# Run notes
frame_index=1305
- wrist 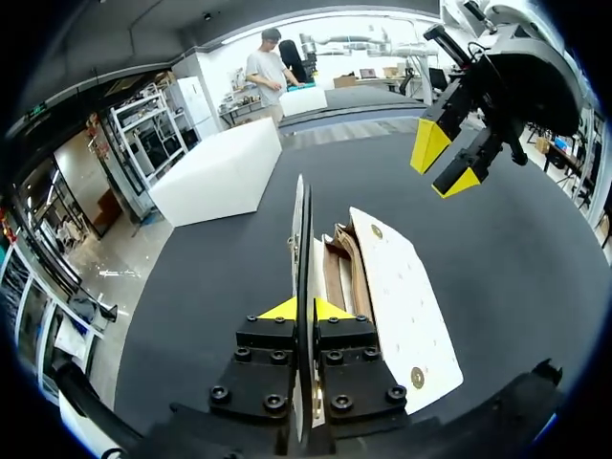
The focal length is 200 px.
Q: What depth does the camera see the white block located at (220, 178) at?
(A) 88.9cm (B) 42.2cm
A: B
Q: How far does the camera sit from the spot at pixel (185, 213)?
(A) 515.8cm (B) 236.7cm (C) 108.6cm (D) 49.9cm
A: D
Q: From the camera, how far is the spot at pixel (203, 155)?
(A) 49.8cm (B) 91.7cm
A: A
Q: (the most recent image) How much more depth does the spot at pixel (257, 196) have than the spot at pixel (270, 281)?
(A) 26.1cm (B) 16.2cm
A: B
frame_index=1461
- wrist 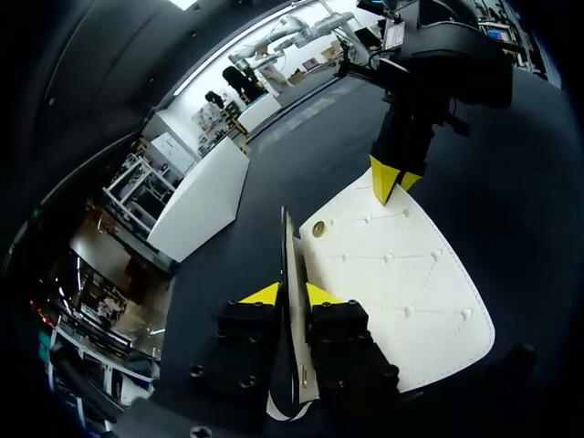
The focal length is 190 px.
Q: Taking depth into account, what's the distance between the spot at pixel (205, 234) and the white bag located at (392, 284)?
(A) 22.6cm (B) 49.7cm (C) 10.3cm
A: B
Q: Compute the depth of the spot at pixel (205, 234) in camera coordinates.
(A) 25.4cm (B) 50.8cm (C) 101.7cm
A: B
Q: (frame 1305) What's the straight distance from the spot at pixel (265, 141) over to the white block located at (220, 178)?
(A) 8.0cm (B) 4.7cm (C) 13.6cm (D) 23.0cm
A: D
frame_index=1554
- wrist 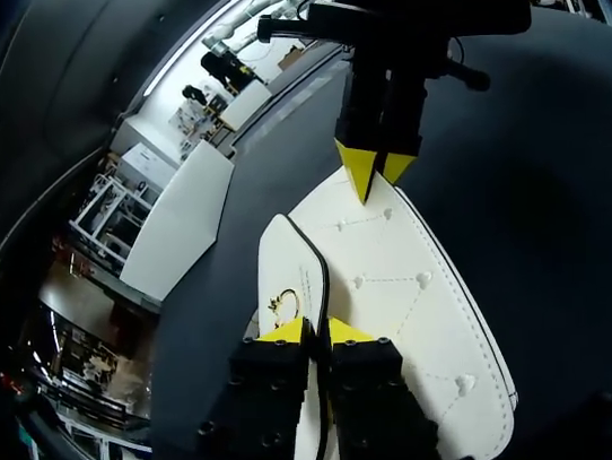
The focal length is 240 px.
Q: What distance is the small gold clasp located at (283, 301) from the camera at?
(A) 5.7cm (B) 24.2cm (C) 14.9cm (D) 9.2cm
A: C
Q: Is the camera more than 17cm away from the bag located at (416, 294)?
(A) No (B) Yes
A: A
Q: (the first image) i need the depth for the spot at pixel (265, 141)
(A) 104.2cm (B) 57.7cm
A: B
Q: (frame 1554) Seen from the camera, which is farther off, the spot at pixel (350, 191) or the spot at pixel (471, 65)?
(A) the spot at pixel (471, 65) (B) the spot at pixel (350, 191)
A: A
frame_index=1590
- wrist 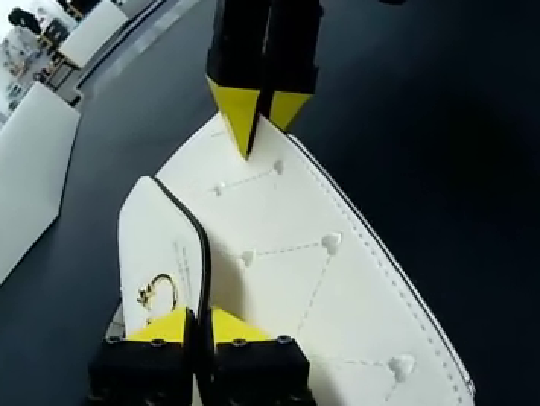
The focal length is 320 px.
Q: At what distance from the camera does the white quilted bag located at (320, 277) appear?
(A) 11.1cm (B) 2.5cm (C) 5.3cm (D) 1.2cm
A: A
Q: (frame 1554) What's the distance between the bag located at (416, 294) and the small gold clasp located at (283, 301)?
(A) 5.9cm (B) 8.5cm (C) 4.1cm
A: B
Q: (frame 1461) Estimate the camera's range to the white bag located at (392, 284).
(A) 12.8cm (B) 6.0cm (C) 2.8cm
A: A
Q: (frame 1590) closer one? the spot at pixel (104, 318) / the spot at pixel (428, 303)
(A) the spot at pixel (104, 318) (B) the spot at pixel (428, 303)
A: B
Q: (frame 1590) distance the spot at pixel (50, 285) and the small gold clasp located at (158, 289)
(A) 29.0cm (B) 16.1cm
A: A
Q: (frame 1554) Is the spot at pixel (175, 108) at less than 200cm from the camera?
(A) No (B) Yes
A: A
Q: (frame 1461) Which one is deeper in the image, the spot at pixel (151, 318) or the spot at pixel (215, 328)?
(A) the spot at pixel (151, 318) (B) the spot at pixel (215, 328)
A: A
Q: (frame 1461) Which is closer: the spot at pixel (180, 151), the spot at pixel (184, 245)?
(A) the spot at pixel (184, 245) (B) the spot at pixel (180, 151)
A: A
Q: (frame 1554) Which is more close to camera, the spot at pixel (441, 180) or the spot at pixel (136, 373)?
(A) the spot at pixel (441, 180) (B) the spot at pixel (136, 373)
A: A
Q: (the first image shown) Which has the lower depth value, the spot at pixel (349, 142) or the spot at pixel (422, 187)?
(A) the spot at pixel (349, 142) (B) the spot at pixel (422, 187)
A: B
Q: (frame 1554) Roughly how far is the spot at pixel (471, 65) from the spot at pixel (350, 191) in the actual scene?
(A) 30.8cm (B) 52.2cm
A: A
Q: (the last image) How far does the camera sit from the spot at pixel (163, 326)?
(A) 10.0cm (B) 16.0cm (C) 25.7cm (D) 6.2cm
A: A
